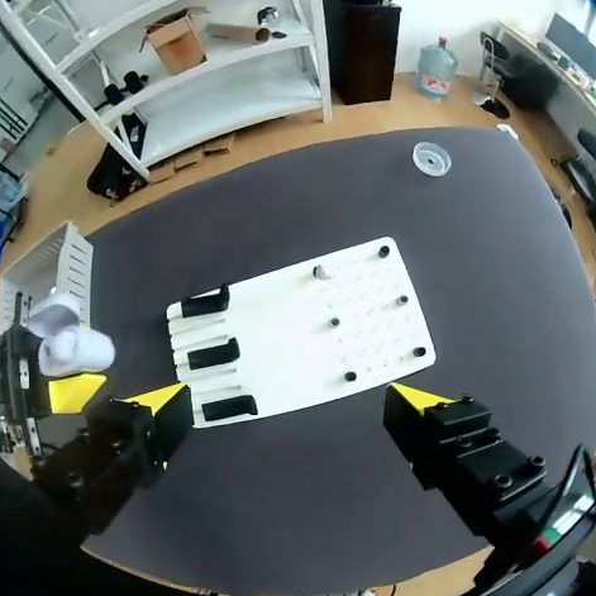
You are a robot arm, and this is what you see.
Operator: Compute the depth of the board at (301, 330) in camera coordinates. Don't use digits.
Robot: twenty-nine centimetres
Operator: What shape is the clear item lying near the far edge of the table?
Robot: Round, like a disc
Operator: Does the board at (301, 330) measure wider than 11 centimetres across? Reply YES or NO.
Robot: YES
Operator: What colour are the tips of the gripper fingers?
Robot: Yellow
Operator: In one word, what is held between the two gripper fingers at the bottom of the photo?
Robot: Nothing
